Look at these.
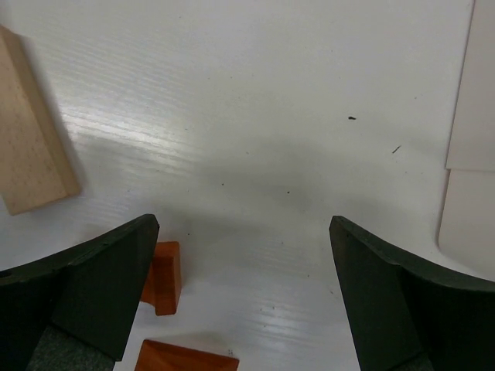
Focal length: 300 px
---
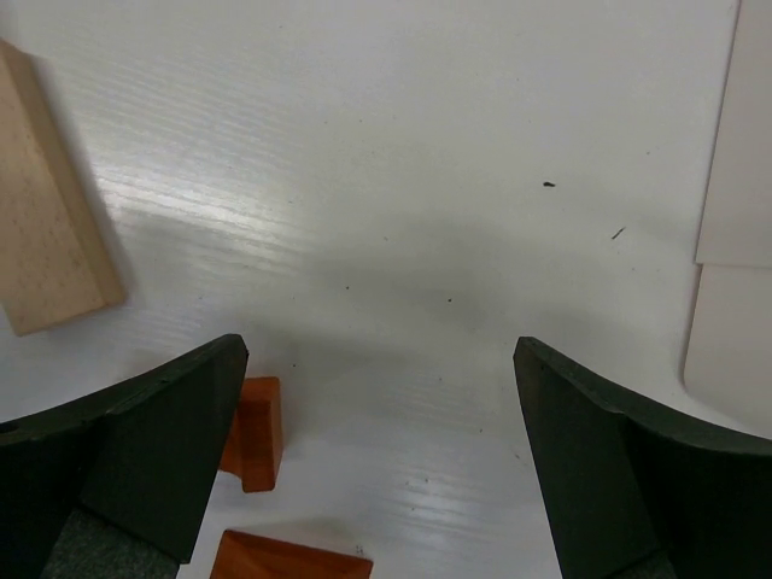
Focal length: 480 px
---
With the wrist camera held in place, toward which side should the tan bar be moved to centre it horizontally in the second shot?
Right
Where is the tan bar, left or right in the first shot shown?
Left
